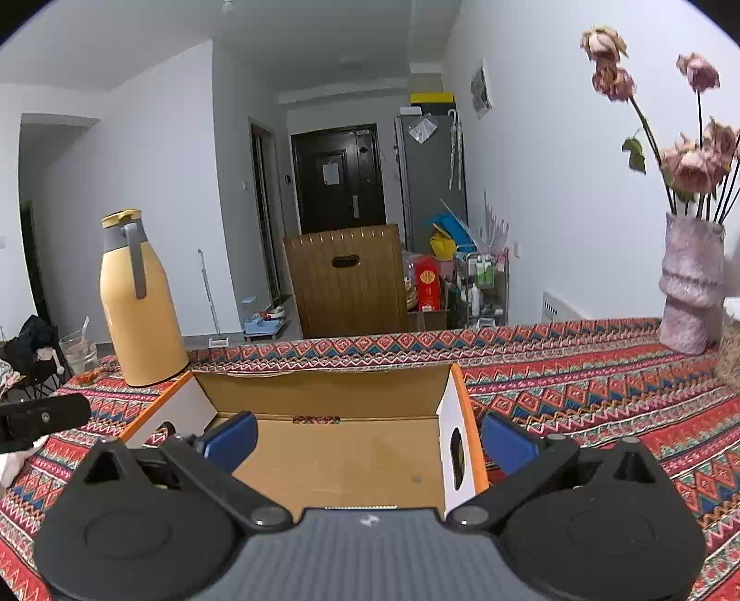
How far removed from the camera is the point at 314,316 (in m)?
1.130

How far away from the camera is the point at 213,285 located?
2.668 metres

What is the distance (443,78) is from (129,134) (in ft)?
10.060

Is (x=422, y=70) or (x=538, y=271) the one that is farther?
(x=422, y=70)

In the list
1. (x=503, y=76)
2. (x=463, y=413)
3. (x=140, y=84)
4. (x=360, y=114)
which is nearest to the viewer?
(x=463, y=413)

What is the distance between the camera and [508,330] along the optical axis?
0.588 metres

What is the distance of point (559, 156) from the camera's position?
104.3 cm

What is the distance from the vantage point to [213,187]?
2.368m

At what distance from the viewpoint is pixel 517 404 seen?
0.387m

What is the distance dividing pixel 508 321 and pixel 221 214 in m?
2.262

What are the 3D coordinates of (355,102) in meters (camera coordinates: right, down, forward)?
(-0.215, -3.112, 3.873)

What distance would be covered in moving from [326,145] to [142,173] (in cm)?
265.2

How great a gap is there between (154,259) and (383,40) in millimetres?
3375

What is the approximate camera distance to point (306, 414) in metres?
0.402

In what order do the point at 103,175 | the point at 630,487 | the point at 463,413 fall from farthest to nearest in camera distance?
the point at 103,175 > the point at 463,413 > the point at 630,487

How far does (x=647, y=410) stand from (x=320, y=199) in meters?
4.743

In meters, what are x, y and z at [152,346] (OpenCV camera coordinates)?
(-0.382, 0.022, 0.515)

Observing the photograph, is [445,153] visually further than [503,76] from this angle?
Yes

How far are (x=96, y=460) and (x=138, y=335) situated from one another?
54.3 centimetres

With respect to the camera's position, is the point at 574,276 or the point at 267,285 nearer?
the point at 574,276

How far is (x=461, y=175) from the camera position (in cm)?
268.3

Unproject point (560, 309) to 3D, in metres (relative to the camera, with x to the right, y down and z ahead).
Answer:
(0.764, -0.098, 1.240)

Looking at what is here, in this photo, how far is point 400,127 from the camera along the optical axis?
2.564 m
